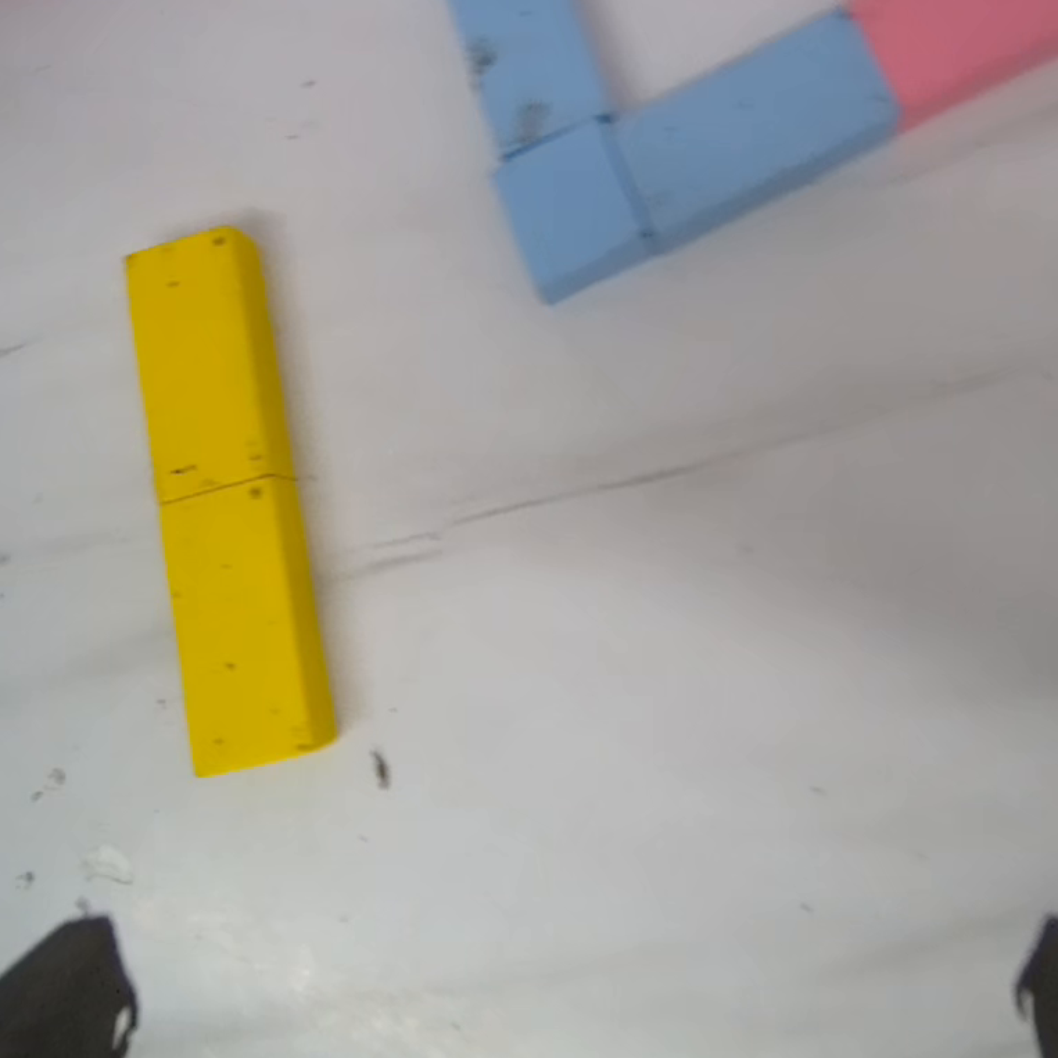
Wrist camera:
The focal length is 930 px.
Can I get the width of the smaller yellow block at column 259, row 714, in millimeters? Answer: 33 mm
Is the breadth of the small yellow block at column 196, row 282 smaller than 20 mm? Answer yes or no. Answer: no
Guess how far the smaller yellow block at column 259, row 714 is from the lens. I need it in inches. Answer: 8.3 in
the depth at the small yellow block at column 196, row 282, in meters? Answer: 0.228 m
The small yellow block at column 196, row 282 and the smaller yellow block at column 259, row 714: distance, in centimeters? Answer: 9.8 cm
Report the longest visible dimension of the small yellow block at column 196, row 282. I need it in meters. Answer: 0.058 m
